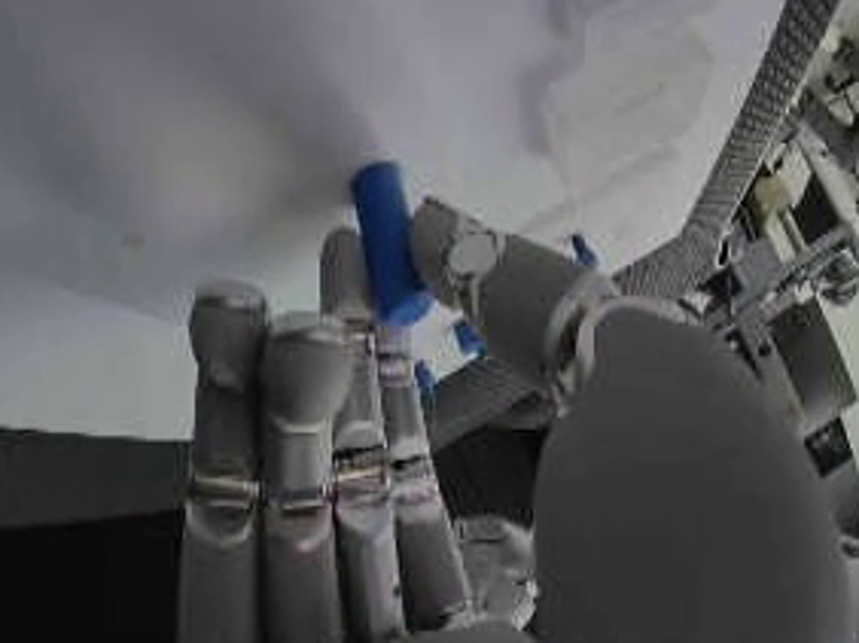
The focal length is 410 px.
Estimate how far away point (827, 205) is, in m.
1.043
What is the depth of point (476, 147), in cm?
13.6
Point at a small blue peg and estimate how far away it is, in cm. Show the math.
Location: (382, 233)
Edge pixels: (370, 167), (408, 324)
Size in the image = sqrt((408 - 370)**2 + (324 - 167)**2) = 162 px
True size ~ 4.1 cm
Distance from the camera = focal length * true size / size in the image = 410 * 4.1 / 162 = 10.4 cm
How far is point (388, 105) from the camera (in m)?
0.105
